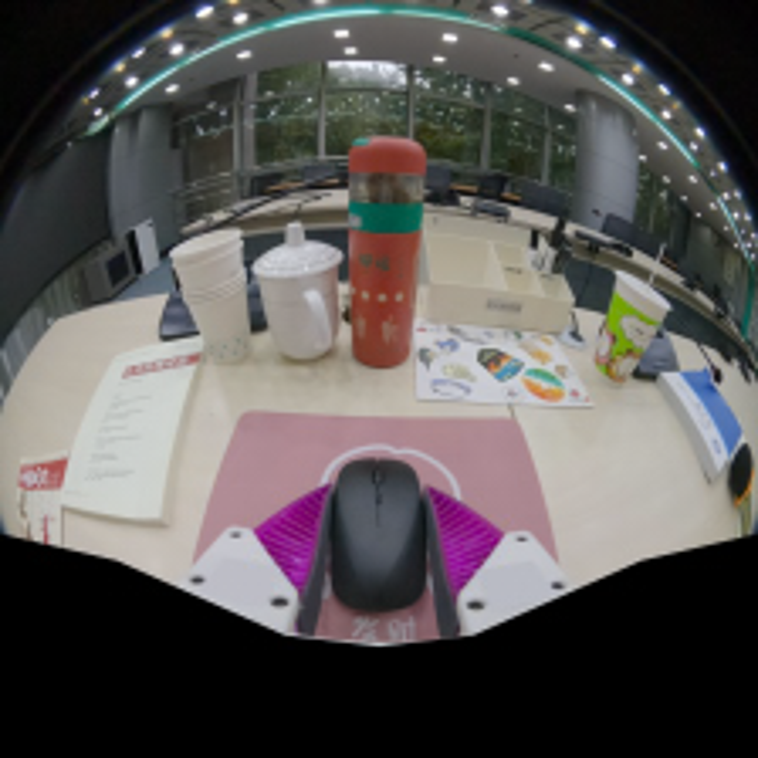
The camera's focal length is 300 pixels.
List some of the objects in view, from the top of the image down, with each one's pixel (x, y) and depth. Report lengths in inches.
red bottle: [387, 177]; 7.5 in
white paper cup stack: [211, 272]; 9.2 in
white lidded mug: [299, 279]; 9.4 in
beige storage box: [472, 279]; 16.3 in
sticker sheet: [465, 363]; 12.6 in
pink mouse pad: [269, 461]; 8.7 in

